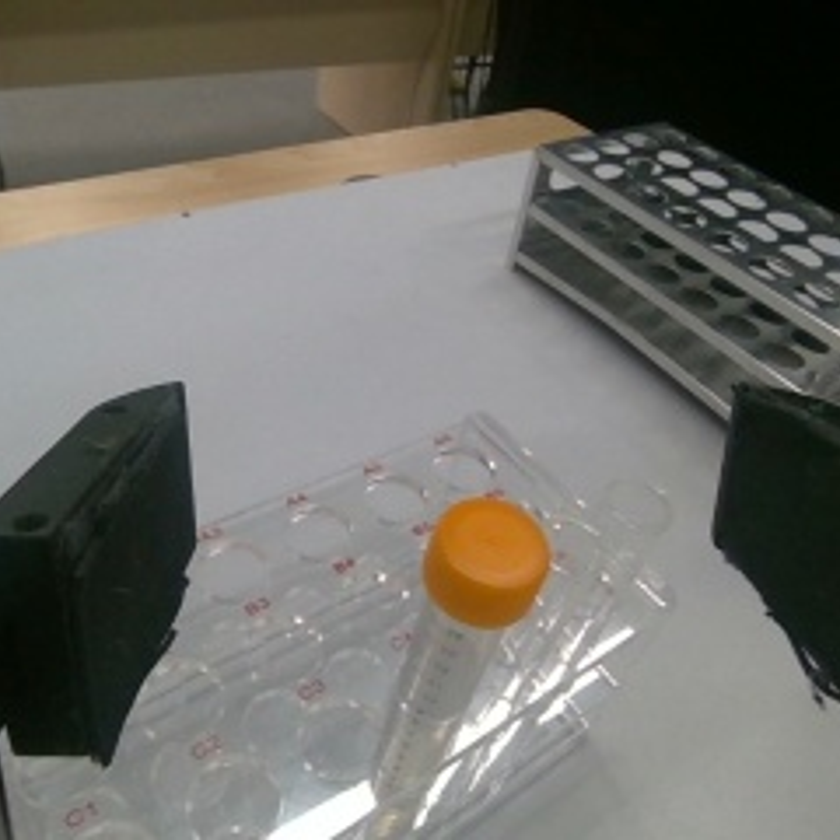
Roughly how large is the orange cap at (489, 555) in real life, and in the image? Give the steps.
Physical size ≈ 2.2 cm
Opposite edges: (459, 616), (515, 504)
Size in the image = √((515 - 459)² + (616 - 504)²) = 125 px
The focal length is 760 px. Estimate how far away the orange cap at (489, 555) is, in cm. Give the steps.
Distance = focal length · physical size / size in the image = 760 · 2.2 / 125 = 13.4 cm
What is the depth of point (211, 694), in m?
0.159
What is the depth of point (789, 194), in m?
0.382
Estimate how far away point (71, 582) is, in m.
0.067
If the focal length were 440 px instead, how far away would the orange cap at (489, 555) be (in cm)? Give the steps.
Distance = focal length · physical size / size in the image = 440 · 2.2 / 125 = 7.7 cm
